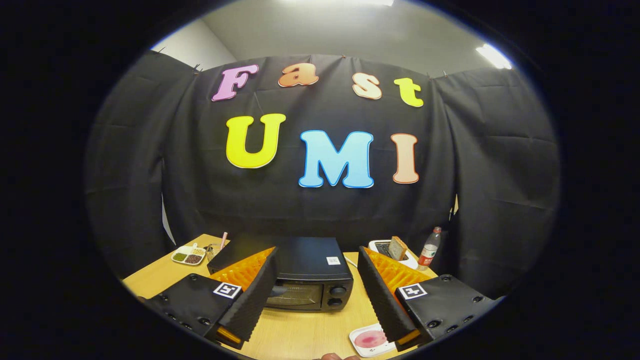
### Straight-line distance, the toaster oven at (304, 275) to the bottle at (428, 249) in inches? Just the number.
19.3

### How far would I have to move to get from the surface at (342, 112) to the surface at (387, 170) in a straight line in inches? Just the number.
15.9

### So which is further, the surface at (252, 122) or the bottle at (428, 249)?
surface at (252, 122)

### What's the camera's distance to the toaster oven at (304, 275) in inches? Just the number.
11.1

### camera to the surface at (387, 170) distance pls
Measure in inches. Just the number.
29.7

### Compare the depth of the surface at (235, 117) and the surface at (247, 244); which is closer to the camera?
surface at (247, 244)

### Find the depth of the surface at (342, 158). Measure in inches. Just the number.
29.1

### Check: the surface at (346, 122) nearer than 10 inches to camera?
no

